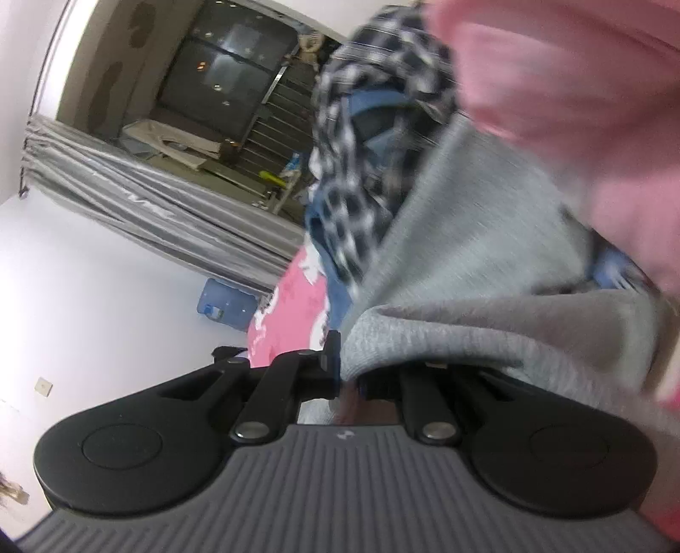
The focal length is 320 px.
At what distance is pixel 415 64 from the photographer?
1.116ft

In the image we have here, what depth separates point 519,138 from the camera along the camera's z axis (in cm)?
15.5

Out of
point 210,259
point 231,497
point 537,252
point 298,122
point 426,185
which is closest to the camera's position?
point 231,497

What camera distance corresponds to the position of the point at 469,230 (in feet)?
1.130

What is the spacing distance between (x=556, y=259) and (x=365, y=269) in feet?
0.895

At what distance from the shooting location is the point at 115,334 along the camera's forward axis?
1.462 m

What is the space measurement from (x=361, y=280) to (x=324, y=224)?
0.132 m

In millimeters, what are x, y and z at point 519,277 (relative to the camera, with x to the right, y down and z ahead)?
(170, -1, 279)

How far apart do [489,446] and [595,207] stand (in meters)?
0.191

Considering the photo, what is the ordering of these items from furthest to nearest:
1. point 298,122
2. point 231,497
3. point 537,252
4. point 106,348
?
point 298,122 > point 106,348 > point 537,252 > point 231,497

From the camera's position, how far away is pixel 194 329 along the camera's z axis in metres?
1.905

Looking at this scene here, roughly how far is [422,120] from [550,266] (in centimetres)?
22.7

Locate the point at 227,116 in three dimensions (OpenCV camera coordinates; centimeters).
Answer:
(-130.3, -176.8, 295.2)

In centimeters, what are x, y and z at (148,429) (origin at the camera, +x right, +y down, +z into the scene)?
(-4.2, 3.2, 5.1)

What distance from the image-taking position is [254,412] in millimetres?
65

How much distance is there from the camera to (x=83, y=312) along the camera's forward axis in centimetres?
137.8

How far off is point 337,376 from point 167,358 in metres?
1.901

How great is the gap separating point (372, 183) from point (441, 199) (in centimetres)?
10.0

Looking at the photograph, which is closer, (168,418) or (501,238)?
(168,418)

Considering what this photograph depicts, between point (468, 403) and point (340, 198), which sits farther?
point (340, 198)

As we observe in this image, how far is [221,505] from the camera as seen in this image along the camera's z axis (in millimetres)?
38

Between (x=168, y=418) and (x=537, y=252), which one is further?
(x=537, y=252)

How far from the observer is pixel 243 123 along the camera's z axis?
300.2 centimetres
